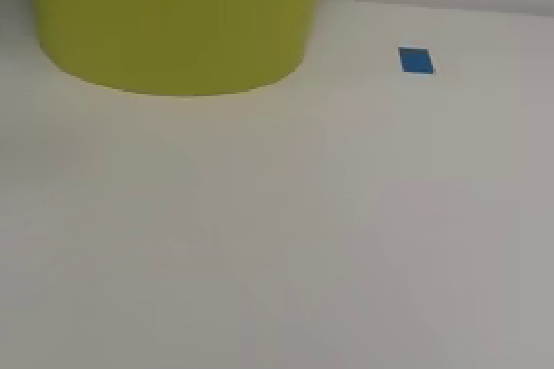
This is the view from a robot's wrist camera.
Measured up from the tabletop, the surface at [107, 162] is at 0 cm.
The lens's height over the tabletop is 20 cm.
